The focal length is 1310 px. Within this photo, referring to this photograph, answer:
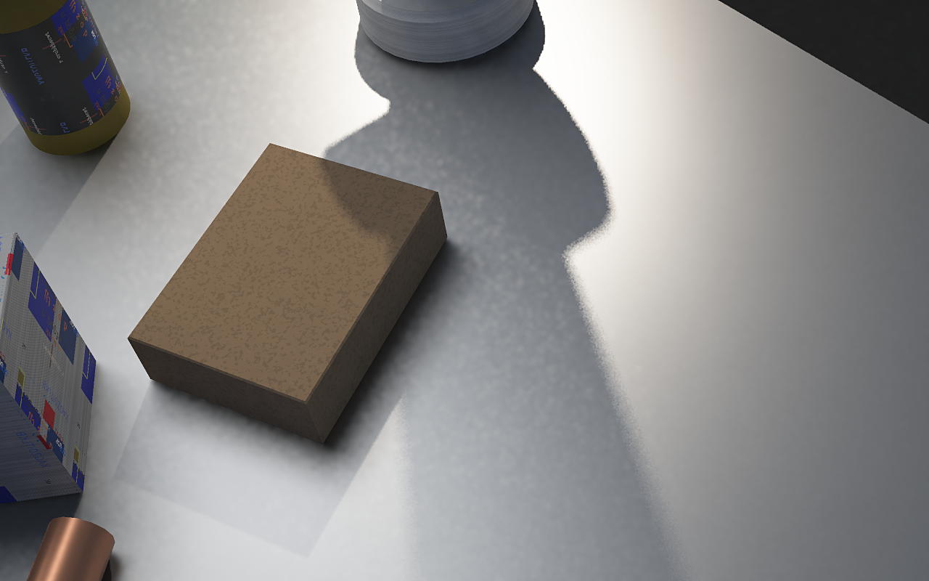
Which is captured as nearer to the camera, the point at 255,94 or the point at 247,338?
the point at 247,338

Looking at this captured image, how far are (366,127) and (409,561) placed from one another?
0.789ft

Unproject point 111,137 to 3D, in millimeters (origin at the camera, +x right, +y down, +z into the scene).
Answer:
(-183, -79, 678)

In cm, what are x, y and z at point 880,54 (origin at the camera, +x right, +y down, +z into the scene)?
(60.0, -34.0, 188.4)

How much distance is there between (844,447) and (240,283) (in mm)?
261

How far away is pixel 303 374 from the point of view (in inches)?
20.98

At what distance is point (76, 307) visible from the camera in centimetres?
61.2

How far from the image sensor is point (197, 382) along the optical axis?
55.9 centimetres

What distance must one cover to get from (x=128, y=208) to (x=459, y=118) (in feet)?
0.56

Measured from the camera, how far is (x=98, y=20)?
73.6cm

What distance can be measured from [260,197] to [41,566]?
18.8 cm

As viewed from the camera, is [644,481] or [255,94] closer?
[644,481]

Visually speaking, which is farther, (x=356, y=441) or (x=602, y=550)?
(x=356, y=441)

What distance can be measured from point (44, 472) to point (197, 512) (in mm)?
64

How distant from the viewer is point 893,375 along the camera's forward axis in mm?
538

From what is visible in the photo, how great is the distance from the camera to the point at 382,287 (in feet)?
1.83

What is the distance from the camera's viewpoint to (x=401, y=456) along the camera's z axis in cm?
54.3

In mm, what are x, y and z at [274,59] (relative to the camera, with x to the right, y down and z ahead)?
(-101, -123, 699)

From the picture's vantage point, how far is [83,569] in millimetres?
505

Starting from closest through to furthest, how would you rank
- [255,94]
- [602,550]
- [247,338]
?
[602,550], [247,338], [255,94]

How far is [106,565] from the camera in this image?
52.0 cm

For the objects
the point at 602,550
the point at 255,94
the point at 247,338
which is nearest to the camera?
the point at 602,550

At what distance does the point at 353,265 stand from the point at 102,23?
0.27 meters
